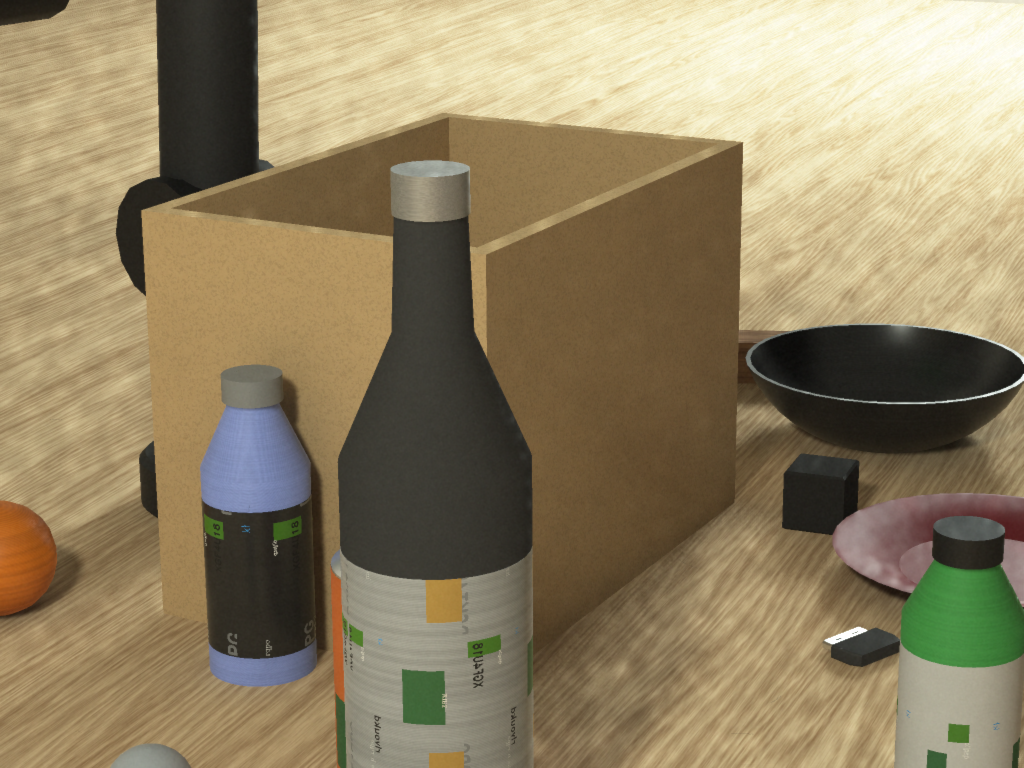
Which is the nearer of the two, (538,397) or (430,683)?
(430,683)

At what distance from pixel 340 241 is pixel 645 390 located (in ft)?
0.73

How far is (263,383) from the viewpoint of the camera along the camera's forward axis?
43.76 inches

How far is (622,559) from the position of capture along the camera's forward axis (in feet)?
4.13

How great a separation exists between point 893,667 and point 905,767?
0.16 m

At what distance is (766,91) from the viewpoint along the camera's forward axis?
273.2 centimetres

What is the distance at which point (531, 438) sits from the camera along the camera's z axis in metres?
1.14

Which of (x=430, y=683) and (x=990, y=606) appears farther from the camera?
(x=990, y=606)

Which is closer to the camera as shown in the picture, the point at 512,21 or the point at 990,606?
the point at 990,606

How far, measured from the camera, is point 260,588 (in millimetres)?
1128

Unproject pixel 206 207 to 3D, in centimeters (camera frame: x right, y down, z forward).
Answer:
(-15.8, -9.2, 119.9)

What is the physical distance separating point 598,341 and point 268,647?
23.1cm

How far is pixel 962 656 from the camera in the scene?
3.190ft

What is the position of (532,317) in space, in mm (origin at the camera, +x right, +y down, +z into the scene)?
(10, -32, 1125)

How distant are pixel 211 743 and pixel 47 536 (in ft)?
0.64

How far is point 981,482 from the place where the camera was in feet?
4.67

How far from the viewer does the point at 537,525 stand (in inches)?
45.74
